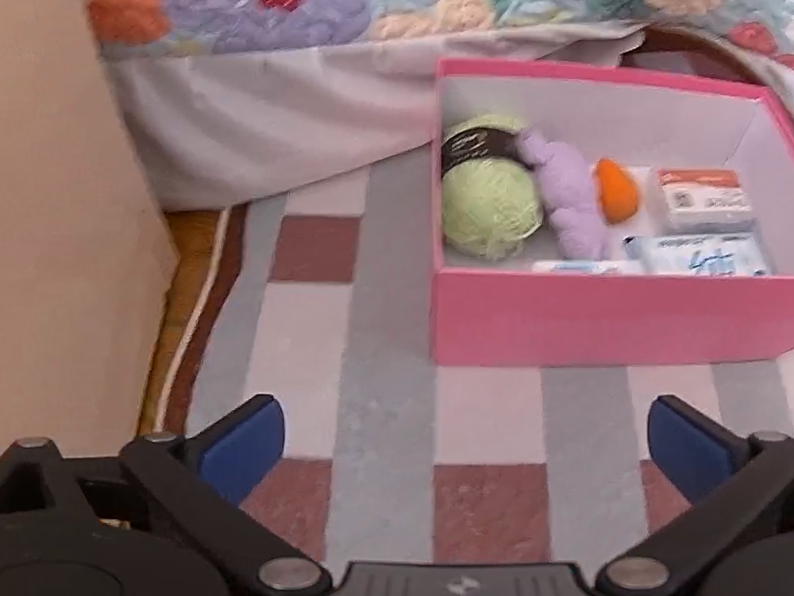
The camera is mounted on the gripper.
1. Need the toy located at (562, 172)'s length. [metres]
0.093
2. How far off is the pink box from whoever took this picture? [metres]
0.347
3. depth from camera for the yarn located at (491, 208)
[metres]
0.406
